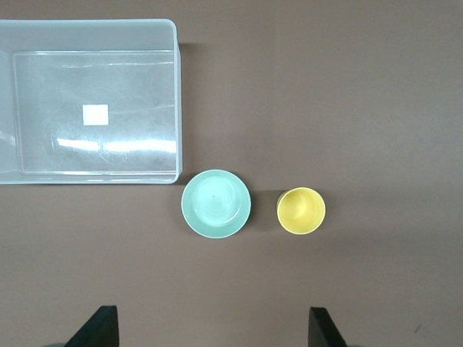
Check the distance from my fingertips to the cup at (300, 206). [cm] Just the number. 43.8
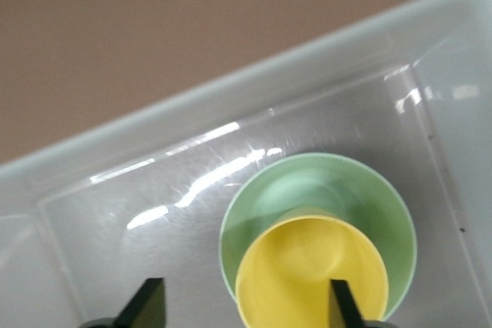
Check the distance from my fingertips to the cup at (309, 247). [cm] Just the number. 11.4
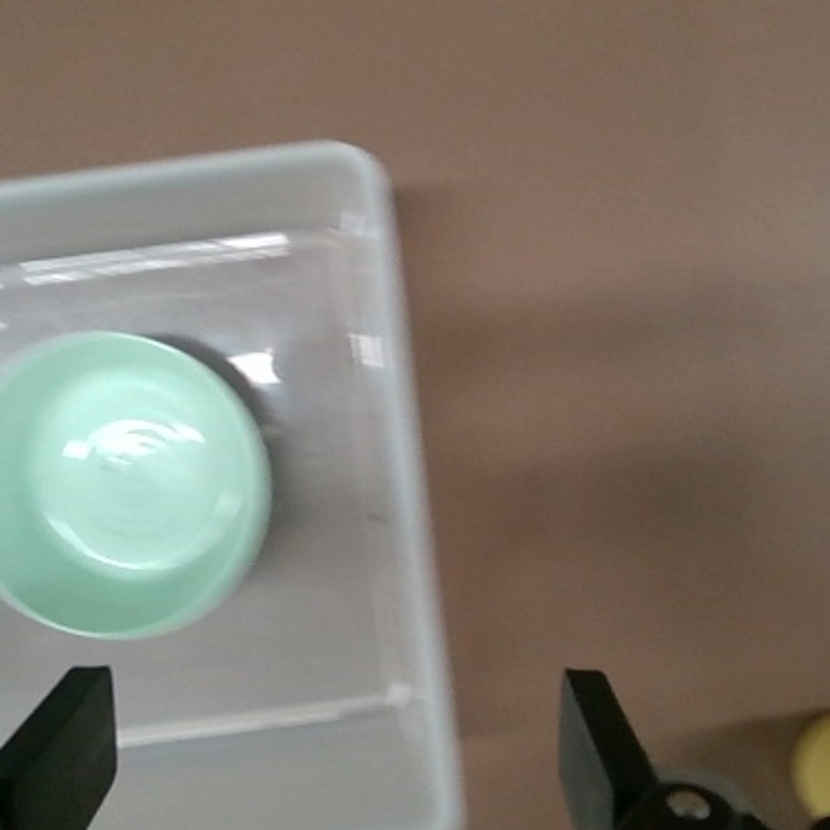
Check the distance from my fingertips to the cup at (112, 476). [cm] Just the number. 23.9
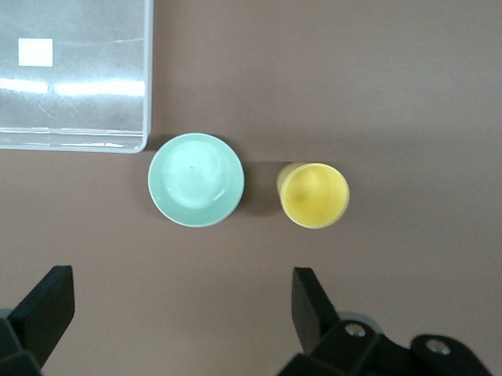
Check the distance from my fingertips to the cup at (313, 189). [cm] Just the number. 36.5
